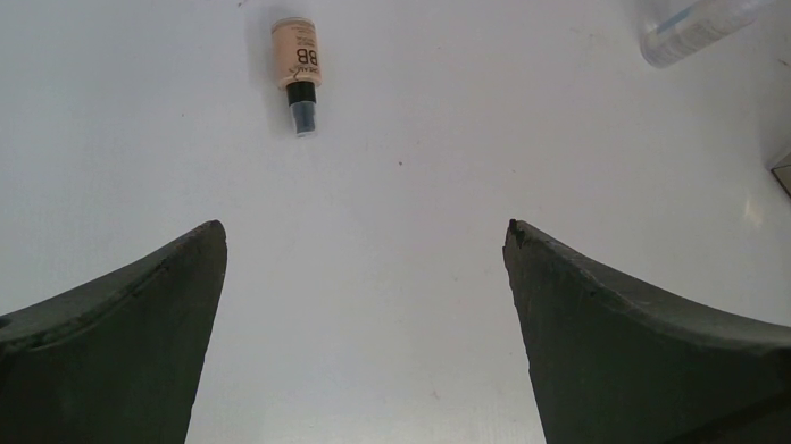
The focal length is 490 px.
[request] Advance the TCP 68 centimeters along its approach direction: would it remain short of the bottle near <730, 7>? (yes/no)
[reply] no
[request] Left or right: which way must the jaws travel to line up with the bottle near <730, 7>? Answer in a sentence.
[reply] With the gripper as reference, the bottle near <730, 7> sits to the right.
